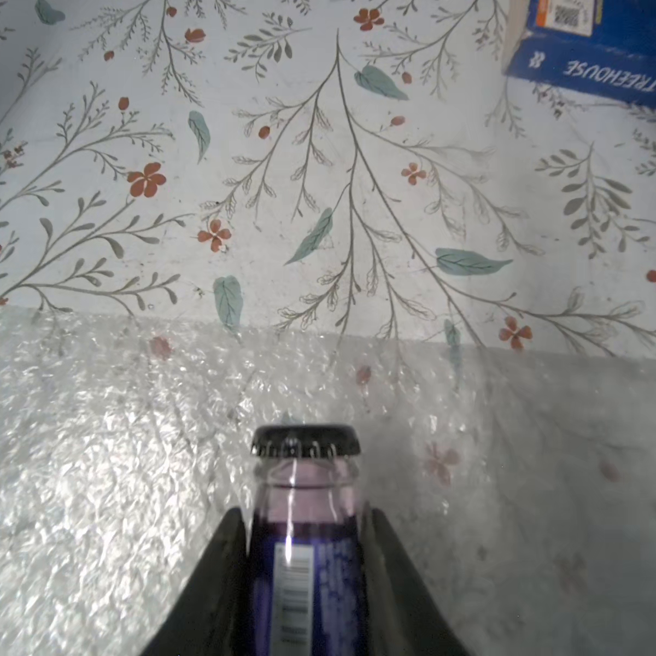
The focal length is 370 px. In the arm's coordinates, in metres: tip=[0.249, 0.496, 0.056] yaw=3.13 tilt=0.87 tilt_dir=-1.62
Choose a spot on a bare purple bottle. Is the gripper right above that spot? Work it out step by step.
Bare purple bottle: at (305, 599)
Spot straight below the gripper: (311, 532)
Gap right in the image ≈ -0.002 m
Gap up in the image ≈ -0.007 m
Image right, in the arm's axes = (cos(yaw), sin(yaw)) = (cos(3.13), sin(3.13)) = (-1.000, 0.012)
Image up, in the arm's axes = (-sin(yaw), cos(yaw)) = (-0.012, -1.000)
Move = gap right · image right + gap up · image up = -0.002 · (-1.000, 0.012) + (-0.007) · (-0.012, -1.000) = (0.002, 0.007) m
Goal = tip + move = (0.249, 0.496) + (0.002, 0.007) = (0.251, 0.503) m
Distance to move = √(0.002² + 0.007²) = 0.007 m
Lined up (within 0.02 m)? 0.007 < 0.02, so yes
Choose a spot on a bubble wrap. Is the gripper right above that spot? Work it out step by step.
Bubble wrap: at (615, 507)
Spot straight below the gripper: (311, 532)
Gap right in the image ≈ 0.115 m
Gap up in the image ≈ 0.005 m
Image right, in the arm's axes = (cos(yaw), sin(yaw)) = (cos(3.13), sin(3.13)) = (-1.000, 0.012)
Image up, in the arm's axes = (-sin(yaw), cos(yaw)) = (-0.012, -1.000)
Move = gap right · image right + gap up · image up = 0.115 · (-1.000, 0.012) + 0.005 · (-0.012, -1.000) = (-0.115, -0.004) m
Goal = tip + move = (0.249, 0.496) + (-0.115, -0.004) = (0.134, 0.492) m
Distance to move = √((-0.115)² + (-0.004)²) = 0.115 m
Lined up (within 0.02 m)? 0.115 ≥ 0.02, so no
